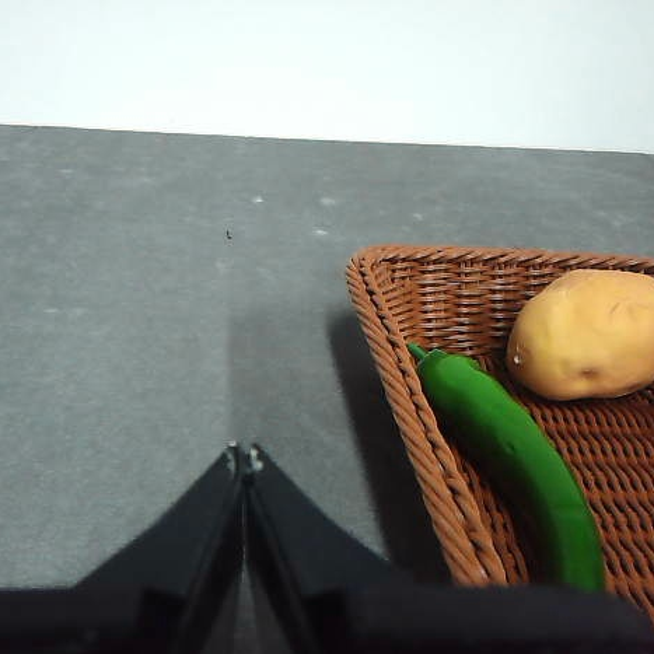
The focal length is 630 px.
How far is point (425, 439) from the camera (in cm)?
23.2
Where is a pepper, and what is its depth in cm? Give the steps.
Pixel: (500, 437)
Edge pixels: (488, 478), (548, 439)
Size in pixels = √((548 - 488)² + (478 - 439)²) = 72 px
Real size ≈ 2.9 cm
Depth = focal length · real size / size in pixels = 630 · 2.9 / 72 = 25.4 cm
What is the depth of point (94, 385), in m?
0.34
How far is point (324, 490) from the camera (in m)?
0.28
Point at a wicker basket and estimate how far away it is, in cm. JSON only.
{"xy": [453, 300], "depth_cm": 36.2}
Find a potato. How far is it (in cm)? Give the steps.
Pixel: (600, 332)
Edge pixels: (593, 270), (593, 397)
Size in pixels = 397 - 270 = 127 px
Real size ≈ 6.3 cm
Depth = focal length · real size / size in pixels = 630 · 6.3 / 127 = 31.3 cm
